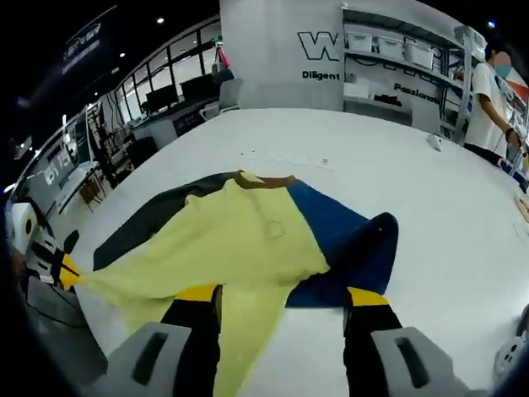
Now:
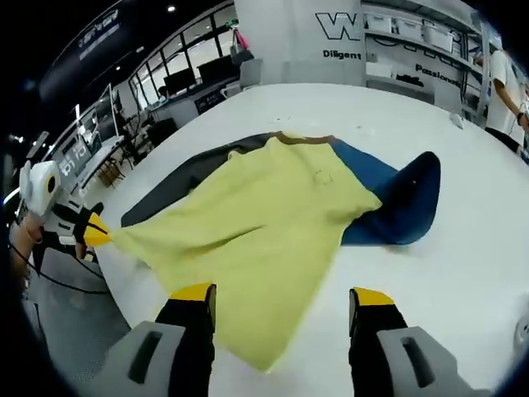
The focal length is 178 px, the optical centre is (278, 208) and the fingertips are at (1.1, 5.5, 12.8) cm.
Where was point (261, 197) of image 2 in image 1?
[213, 250]
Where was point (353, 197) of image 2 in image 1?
[302, 255]
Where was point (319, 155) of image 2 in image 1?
[274, 203]
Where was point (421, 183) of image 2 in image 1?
[377, 244]
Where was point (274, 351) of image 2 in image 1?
[228, 395]
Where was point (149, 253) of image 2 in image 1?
[118, 297]
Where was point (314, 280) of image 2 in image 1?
[257, 341]
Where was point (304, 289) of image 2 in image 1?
[248, 349]
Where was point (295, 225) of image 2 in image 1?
[243, 284]
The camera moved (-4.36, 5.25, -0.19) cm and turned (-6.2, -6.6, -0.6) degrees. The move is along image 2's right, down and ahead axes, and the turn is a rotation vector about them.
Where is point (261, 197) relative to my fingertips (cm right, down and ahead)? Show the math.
Same point in image 1: (213, 250)
Lens distortion: too large to triangulate
Depth ≈ 26.9 cm
Right of the camera = (x - centre x) · depth / focal length = (261 - 278) · 26.9 / 178 = -2.6 cm
Down from the camera = (y - centre y) · depth / focal length = (197 - 208) · 26.9 / 178 = -1.7 cm
From the fingertips = (right, down, depth) - fingertips = (-2.6, -1.7, 26.9) - (1.1, 5.5, 12.8) = (-3.7, -7.2, 14.1) cm
Between the fingers? no
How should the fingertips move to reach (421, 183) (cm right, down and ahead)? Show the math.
Same point in image 1: (377, 244)
Lens distortion: too large to triangulate
Depth ≈ 14.4 cm
Right of the camera ≈ 15.2 cm
Down from the camera ≈ -2.6 cm
From the fingertips = (right, down, depth) - fingertips = (15.2, -2.6, 14.4) - (1.1, 5.5, 12.8) = (14.1, -8.1, 1.6) cm
Between the fingers? no
